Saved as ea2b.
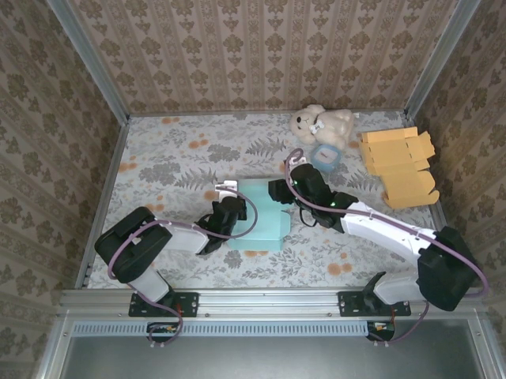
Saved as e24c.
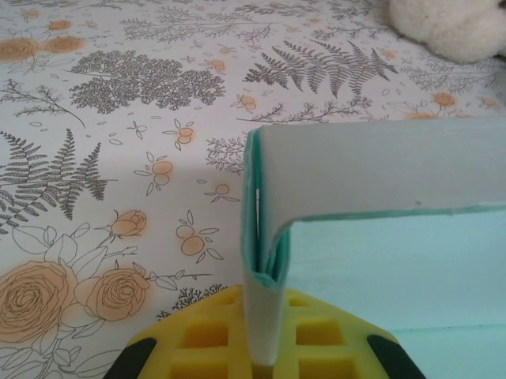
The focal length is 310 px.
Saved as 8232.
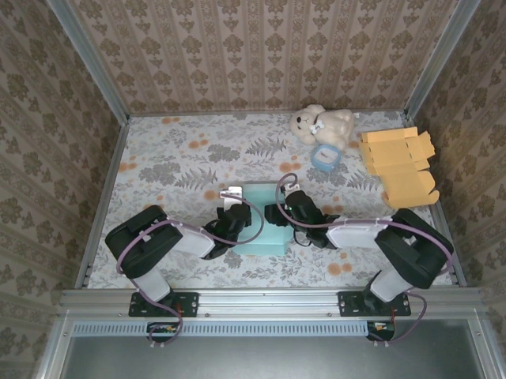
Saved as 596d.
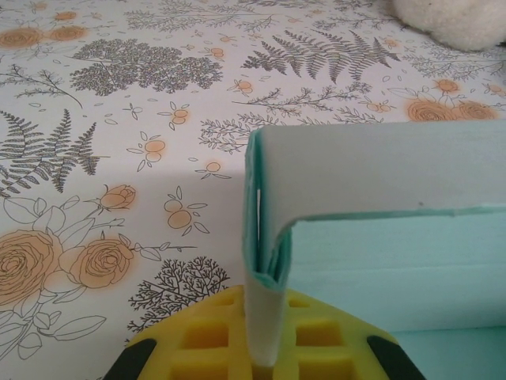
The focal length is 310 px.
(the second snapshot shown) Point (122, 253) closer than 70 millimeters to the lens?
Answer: No.
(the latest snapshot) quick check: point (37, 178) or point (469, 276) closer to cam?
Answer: Point (469, 276).
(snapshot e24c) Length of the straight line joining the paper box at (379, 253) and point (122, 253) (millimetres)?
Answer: About 129 millimeters.
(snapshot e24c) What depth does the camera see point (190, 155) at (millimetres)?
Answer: About 211 millimeters.
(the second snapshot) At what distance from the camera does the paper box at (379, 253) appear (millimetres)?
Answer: About 100 millimeters.
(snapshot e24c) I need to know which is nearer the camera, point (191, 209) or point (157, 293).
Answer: Point (157, 293).
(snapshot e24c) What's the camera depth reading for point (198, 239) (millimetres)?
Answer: About 173 millimeters.
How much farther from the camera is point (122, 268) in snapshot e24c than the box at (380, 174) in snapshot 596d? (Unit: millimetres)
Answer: 103 millimeters.
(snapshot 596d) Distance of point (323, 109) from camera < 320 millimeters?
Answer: Yes.
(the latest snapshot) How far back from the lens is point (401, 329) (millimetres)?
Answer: About 136 millimeters.
